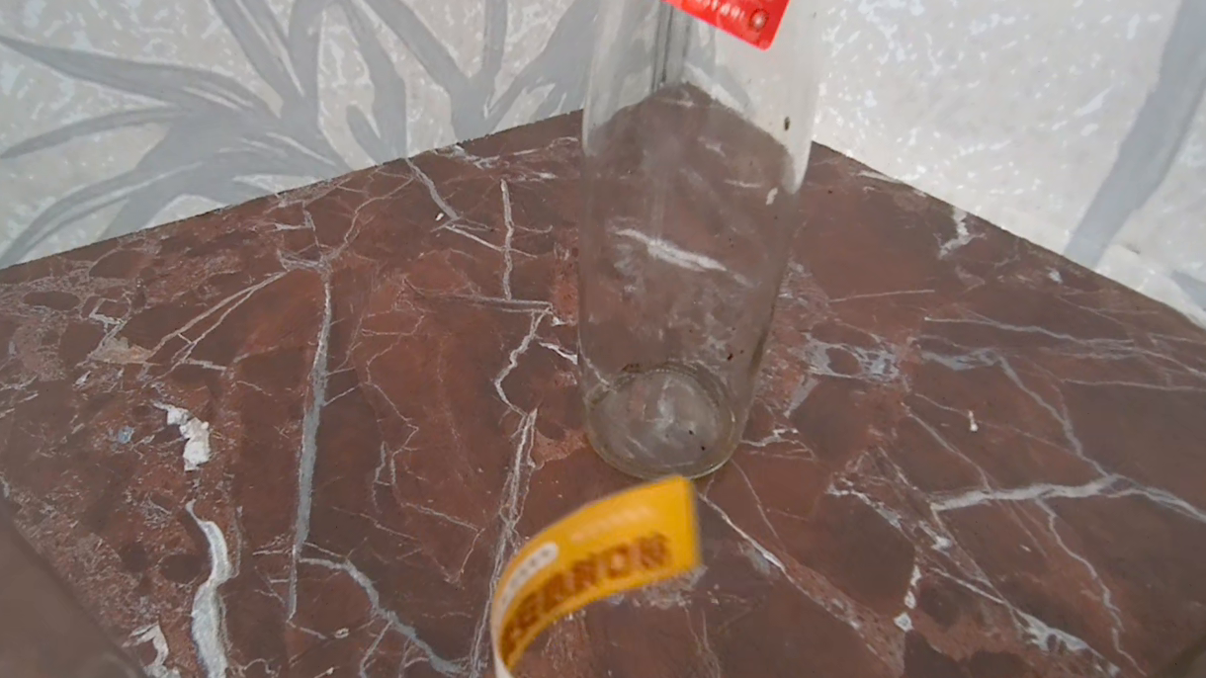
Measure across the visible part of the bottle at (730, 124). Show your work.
Real size ≈ 6.9 cm
Opposite edges: (583, 121), (812, 126)
Size in pixels = √((812 - 583)² + (126 - 121)²) = 229 px
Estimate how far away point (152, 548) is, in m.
0.27
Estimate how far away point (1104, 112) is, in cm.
37.2
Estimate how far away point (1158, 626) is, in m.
0.23
